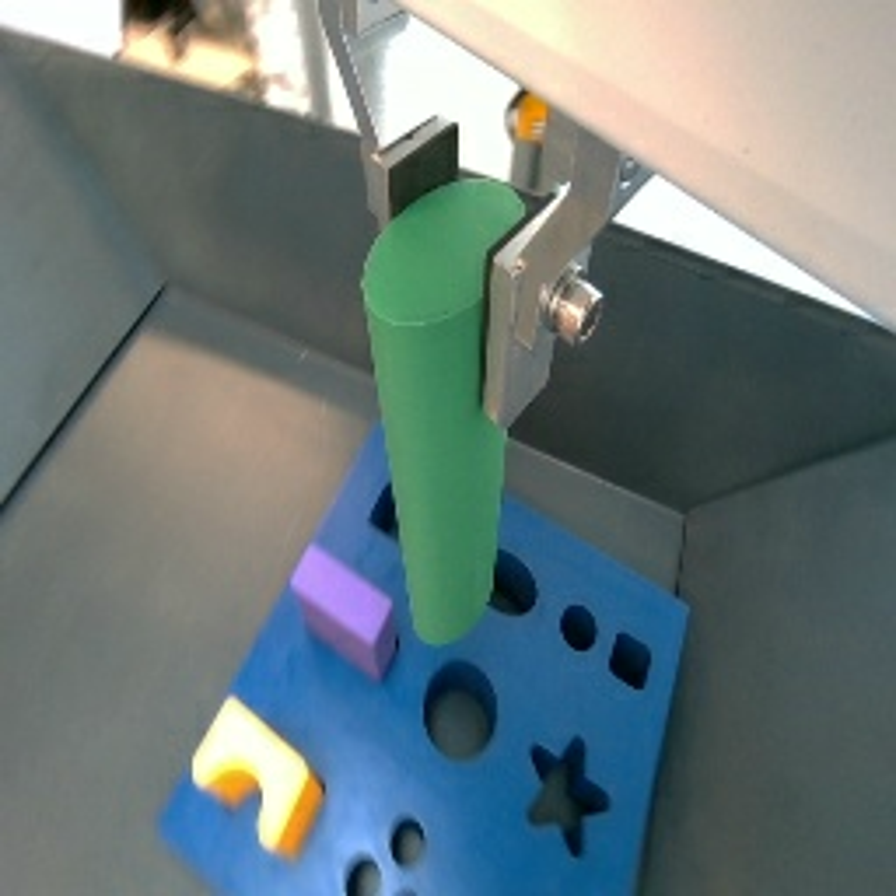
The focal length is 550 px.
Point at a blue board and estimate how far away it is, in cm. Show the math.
Location: (575, 691)
Edges: (260, 640), (643, 844)
Size in pixels = √((643 - 260)² + (844 - 640)²) = 434 px
True size ≈ 23.1 cm
Depth = focal length · true size / size in pixels = 550 · 23.1 / 434 = 29.3 cm
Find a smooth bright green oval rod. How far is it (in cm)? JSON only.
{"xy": [425, 274], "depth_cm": 12.4}
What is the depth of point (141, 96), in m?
0.416
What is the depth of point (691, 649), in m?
0.365
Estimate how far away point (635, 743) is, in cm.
30.8
